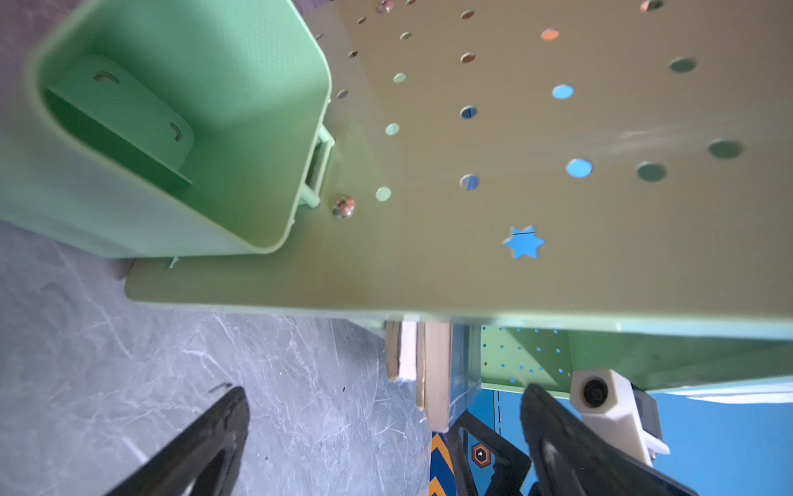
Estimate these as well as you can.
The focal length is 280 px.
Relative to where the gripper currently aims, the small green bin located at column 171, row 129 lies 12.1 cm to the left and 7.1 cm up.
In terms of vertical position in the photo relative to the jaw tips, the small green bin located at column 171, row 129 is further up.
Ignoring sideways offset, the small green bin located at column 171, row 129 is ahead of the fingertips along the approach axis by 10.3 cm.
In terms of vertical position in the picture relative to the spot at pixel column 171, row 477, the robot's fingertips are further up.
